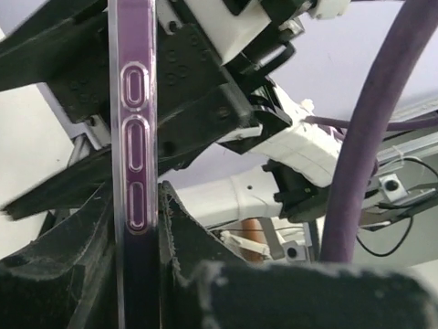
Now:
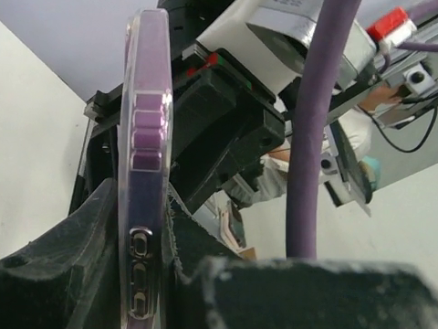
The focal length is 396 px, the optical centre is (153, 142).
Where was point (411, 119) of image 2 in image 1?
[386, 223]
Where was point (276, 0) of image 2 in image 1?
moved
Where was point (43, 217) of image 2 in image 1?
[5, 249]
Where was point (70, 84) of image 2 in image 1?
[59, 117]
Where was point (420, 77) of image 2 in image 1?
[394, 185]
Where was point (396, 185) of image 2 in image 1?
hidden
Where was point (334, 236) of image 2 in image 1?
hidden
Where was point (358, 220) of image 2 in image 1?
hidden
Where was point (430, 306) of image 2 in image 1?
on the gripper
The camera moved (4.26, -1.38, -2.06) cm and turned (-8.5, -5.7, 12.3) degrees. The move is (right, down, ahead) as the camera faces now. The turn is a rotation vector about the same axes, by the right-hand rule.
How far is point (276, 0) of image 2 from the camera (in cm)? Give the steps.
In image 1: it moved, so can't triangulate
Depth ≈ 17.8 cm
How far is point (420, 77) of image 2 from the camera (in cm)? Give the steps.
In image 1: (394, 185)
Lens distortion: small
With the camera's turn undone = (394, 185) rotated by (8.5, 5.7, -12.3) degrees = (450, 67)
Parallax in x = 450 - 420 = 30 px
Pixels from centre = 450 - 153 = 297 px
Depth = (focal length × move right - pixels from centre × move ahead) / parallax = (396 × 4.26 - 297 × (-2.06)) / 30 = (1686.96 - (-611.82)) / 30 = 2298.78 / 30 = 76.6 cm
